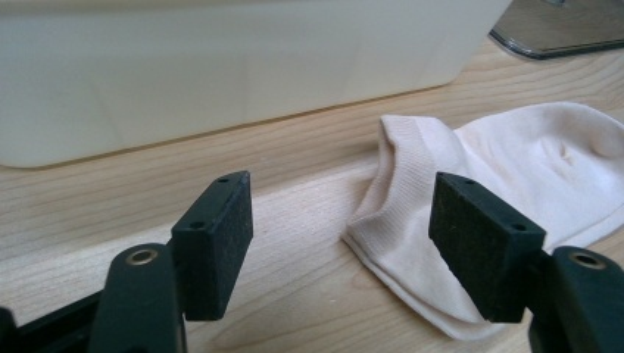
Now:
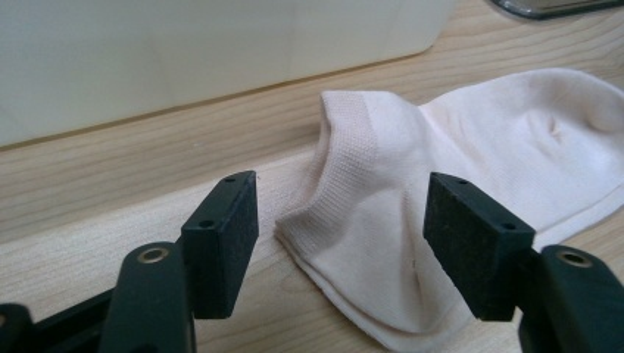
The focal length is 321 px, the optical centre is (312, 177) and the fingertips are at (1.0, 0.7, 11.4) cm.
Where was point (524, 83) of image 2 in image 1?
[539, 113]
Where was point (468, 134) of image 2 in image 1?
[496, 156]
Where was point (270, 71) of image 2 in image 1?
[326, 96]
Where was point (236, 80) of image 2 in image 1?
[297, 102]
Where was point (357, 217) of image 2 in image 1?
[416, 223]
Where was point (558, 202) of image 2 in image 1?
[575, 215]
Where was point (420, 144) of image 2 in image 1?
[463, 163]
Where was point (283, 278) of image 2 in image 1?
[352, 277]
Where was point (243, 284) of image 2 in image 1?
[318, 282]
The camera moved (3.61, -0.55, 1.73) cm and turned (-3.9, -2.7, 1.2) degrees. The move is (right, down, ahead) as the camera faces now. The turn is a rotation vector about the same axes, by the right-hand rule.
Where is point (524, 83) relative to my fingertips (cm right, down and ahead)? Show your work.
Same point in image 1: (539, 113)
Lens distortion: small
Without the rotation = (539, 113) rotated by (3.9, 2.7, -1.2) degrees = (565, 82)
Disparity in x = 565 − 524 = 41 px
Pixels from centre = 565 − 312 = 253 px
Depth = (focal length × move right − pixels from centre × move ahead) ÷ disparity = (321 × 3.61 − 253 × 1.73) ÷ 41 = (1158.81 − 437.69) ÷ 41 = 721.12 ÷ 41 = 17.6 cm
Right of the camera ≈ 11.8 cm
Down from the camera ≈ -5.2 cm
Offset = (right, down, depth) − fingertips = (11.8, -5.2, 17.6) − (1.0, 0.7, 11.4) = (10.8, -5.9, 6.2) cm
Between the fingers? no
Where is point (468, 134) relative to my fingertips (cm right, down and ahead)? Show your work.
Same point in image 1: (496, 156)
Lens distortion: small
Without the rotation = (496, 156) rotated by (3.9, 2.7, -1.2) degrees = (517, 129)
Disparity in x = 517 − 468 = 49 px
Pixels from centre = 517 − 312 = 205 px
Depth = (focal length × move right − pixels from centre × move ahead) ÷ disparity = (321 × 3.61 − 205 × 1.73) ÷ 49 = (1158.81 − 354.65) ÷ 49 = 804.16 ÷ 49 = 16.4 cm
Right of the camera = (x − centre x) × depth ÷ focal length = (468 − 312) × 16.4 ÷ 321 = 8.0 cm
Down from the camera = (y − centre y) × depth ÷ focal length = (134 − 177) × 16.4 ÷ 321 = -2.2 cm
Offset = (right, down, depth) − fingertips = (8.0, -2.2, 16.4) − (1.0, 0.7, 11.4) = (7.0, -2.9, 5.0) cm
Between the fingers? no
